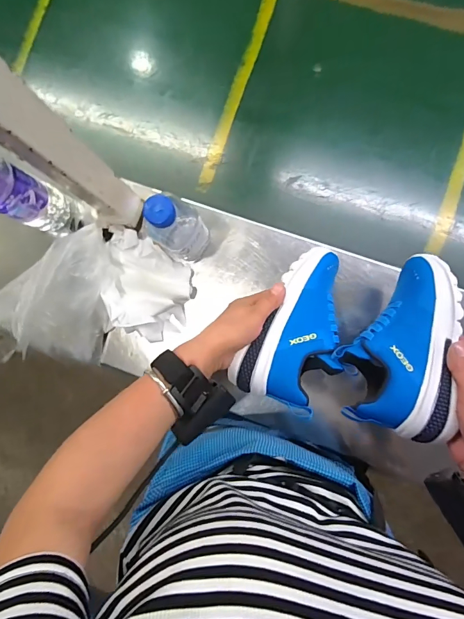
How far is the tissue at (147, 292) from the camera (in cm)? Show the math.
Endpoints: (147, 237), (148, 341)
Real span ~ 14.8 cm
Apparent span = sqrt((148 - 147)**2 + (341 - 237)**2) = 104 px
Focal length ~ 380 px
Distance from the camera = focal length * real span / apparent span = 380 * 14.8 / 104 = 54.1 cm
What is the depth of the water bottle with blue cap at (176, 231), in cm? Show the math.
Endpoints: (144, 201), (205, 251)
Real span ~ 9.7 cm
Apparent span = sqrt((205 - 144)**2 + (251 - 201)**2) = 79 px
Distance from the camera = focal length * real span / apparent span = 380 * 9.7 / 79 = 46.7 cm
